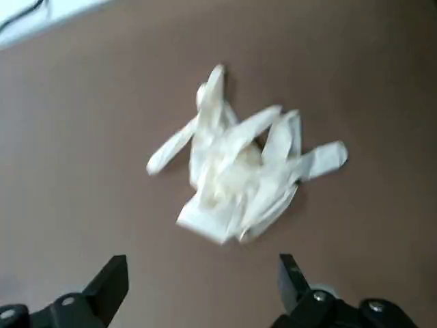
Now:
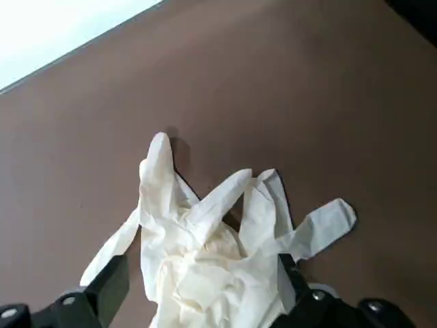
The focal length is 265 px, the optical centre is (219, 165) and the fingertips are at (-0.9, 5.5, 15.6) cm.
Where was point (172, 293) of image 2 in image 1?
[211, 180]
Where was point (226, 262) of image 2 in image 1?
[250, 168]
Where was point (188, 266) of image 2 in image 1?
[225, 166]
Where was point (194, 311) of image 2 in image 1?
[224, 194]
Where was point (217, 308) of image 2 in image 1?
[239, 195]
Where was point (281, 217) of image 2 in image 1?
[294, 146]
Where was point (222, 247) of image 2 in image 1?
[249, 158]
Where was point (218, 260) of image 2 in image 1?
[245, 166]
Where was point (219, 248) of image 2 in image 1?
[247, 159]
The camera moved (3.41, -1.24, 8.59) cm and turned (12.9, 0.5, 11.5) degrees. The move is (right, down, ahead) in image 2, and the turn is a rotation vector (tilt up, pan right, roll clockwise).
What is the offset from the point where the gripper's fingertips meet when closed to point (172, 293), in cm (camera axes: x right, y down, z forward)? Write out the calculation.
Same point in image 1: (211, 180)
Lens distortion: small
Without the rotation = (211, 180) rotated by (-12.9, -0.5, -11.5) degrees = (218, 243)
Disparity in y = 243 - 293 = -50 px
Pixels from centre = 243 - 165 = 78 px
Depth = (focal length * move down - pixels from centre * move ahead) / disparity = (265 * (-1.24) - 78 * 8.59) / (-50) = (-328.6 - 670.02) / (-50) = -998.62 / (-50) = 20.0 cm
Right of the camera = (x - centre x) * depth / focal length = (172 - 219) * 20.0 / 265 = -3.5 cm
Down from the camera = (y - centre y) * depth / focal length = (293 - 165) * 20.0 / 265 = 9.7 cm
Offset = (right, down, depth) - fingertips = (-3.5, 9.7, 20.0) - (-0.9, 5.5, 15.6) = (-2.6, 4.2, 4.4) cm
Between the fingers? no
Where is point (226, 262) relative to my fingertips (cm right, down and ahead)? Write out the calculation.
Same point in image 1: (250, 168)
Lens distortion: small
Without the rotation = (250, 168) rotated by (-12.9, -0.5, -11.5) degrees = (254, 222)
Disparity in y = 222 - 262 = -40 px
Pixels from centre = 222 - 165 = 57 px
Depth = (focal length * move down - pixels from centre * move ahead) / disparity = (265 * (-1.24) - 57 * 8.59) / (-40) = (-328.6 - 489.63) / (-40) = -818.23 / (-40) = 20.5 cm
Right of the camera = (x - centre x) * depth / focal length = (226 - 219) * 20.5 / 265 = 0.5 cm
Down from the camera = (y - centre y) * depth / focal length = (262 - 165) * 20.5 / 265 = 7.5 cm
Offset = (right, down, depth) - fingertips = (0.5, 7.5, 20.5) - (-0.9, 5.5, 15.6) = (1.4, 2.0, 4.9) cm
Between the fingers? no
